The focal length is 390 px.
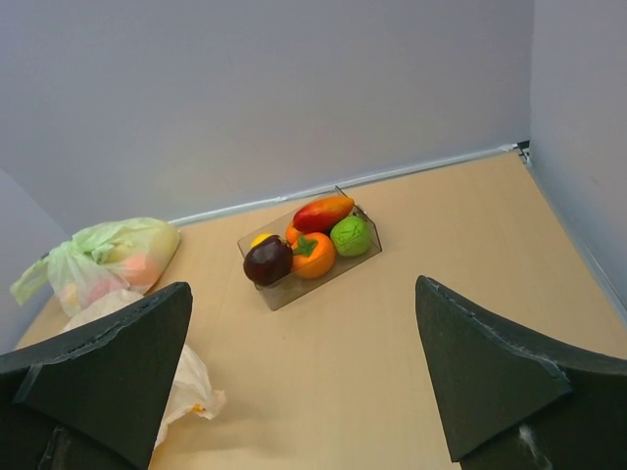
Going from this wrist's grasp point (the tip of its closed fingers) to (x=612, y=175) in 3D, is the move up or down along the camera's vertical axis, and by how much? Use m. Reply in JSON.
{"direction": "up", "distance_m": 0.098}

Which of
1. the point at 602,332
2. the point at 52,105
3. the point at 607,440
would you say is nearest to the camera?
the point at 607,440

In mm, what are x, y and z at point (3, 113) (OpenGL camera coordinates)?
(-682, 273, -837)

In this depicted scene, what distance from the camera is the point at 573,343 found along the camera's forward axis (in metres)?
0.473

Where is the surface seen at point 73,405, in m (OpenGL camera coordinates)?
(-0.049, -0.034, -0.077)

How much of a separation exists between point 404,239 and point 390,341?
0.207 metres

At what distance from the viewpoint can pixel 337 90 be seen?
0.752 m

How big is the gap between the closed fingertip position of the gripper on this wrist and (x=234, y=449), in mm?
460

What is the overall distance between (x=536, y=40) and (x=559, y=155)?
199 millimetres

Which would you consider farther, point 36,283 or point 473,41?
point 36,283

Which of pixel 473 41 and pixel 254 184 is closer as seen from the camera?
pixel 473 41

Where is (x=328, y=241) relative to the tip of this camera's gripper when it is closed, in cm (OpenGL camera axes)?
(2.8, 1.3, -51.3)

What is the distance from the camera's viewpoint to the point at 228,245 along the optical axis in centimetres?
85.1

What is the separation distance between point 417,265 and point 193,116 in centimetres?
54.8

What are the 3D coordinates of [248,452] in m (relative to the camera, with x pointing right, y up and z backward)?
(-0.088, -0.281, -0.503)

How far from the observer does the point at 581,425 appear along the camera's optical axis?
0.188 feet

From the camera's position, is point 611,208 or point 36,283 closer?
point 611,208

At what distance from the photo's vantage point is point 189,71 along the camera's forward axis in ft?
2.448

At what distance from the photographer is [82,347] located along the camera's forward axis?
84mm

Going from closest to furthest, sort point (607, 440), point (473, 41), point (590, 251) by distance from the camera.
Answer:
point (607, 440)
point (590, 251)
point (473, 41)

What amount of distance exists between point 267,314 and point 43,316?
0.584 m

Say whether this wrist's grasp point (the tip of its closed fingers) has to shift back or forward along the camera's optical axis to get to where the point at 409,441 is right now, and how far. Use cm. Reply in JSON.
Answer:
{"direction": "forward", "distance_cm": 30.4}

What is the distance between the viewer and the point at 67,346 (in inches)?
3.33

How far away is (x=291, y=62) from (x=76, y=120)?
49.6 centimetres

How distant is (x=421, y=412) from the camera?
47.1cm

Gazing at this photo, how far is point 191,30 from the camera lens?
2.277ft

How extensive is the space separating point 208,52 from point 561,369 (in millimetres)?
789
